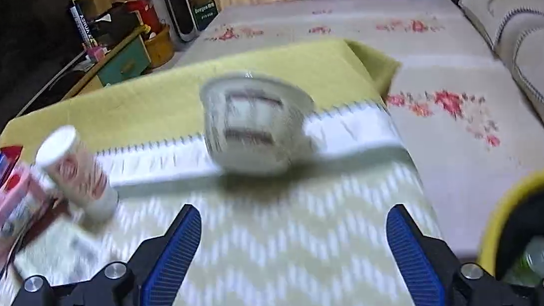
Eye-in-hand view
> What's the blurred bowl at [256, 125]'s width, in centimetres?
7.4
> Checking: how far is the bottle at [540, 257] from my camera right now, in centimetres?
24.9
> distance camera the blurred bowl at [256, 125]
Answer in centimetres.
20.1
